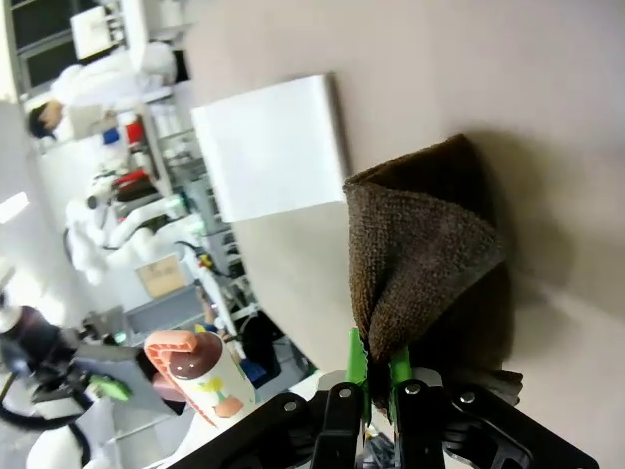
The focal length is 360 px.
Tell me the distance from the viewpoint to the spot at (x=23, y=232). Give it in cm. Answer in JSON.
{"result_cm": 314.7}
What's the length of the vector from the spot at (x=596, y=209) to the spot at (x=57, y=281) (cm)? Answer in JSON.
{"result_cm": 488.6}
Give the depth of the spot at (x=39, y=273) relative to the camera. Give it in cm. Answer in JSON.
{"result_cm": 324.7}
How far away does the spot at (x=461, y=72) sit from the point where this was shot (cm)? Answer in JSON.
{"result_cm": 16.5}
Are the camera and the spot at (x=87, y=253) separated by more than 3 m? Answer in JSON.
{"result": false}
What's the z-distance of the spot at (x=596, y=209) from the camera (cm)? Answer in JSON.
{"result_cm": 12.6}
